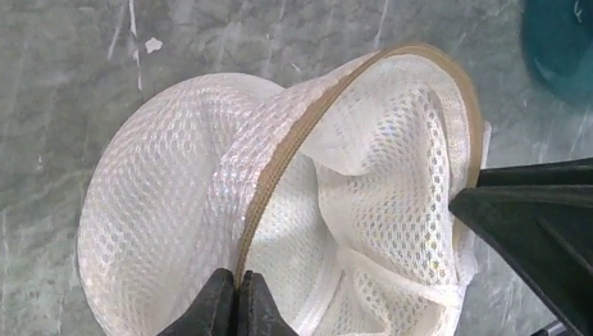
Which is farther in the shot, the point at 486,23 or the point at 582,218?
the point at 486,23

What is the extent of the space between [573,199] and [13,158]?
22.0 centimetres

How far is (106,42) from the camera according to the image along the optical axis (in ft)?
0.799

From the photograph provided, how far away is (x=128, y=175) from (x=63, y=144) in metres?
0.047

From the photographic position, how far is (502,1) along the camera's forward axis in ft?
1.450

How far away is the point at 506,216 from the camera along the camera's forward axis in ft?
0.754

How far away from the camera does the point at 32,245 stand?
22.6 cm

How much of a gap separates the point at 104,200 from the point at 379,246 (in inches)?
4.71

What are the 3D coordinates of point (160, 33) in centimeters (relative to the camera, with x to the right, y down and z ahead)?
(-6.4, -6.2, 26.0)

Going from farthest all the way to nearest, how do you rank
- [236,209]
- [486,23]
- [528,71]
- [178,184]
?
[528,71], [486,23], [178,184], [236,209]

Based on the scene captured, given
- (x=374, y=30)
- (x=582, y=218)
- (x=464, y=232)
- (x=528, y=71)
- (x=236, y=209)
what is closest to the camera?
(x=236, y=209)

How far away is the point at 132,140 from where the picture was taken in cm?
20.8

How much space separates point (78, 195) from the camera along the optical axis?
0.238m

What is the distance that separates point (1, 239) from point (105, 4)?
11.0cm

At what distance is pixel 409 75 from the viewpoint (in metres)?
0.213

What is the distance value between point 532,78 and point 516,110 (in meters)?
0.034

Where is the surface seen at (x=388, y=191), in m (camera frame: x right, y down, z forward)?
(0.040, 0.011, 0.243)

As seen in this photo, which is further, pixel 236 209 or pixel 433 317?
pixel 433 317

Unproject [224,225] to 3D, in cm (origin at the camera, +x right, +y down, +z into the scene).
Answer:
(-2.1, 1.7, 16.0)

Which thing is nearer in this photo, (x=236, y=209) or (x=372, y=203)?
(x=236, y=209)

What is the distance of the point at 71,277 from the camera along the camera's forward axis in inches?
9.32

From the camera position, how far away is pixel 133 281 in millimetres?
199
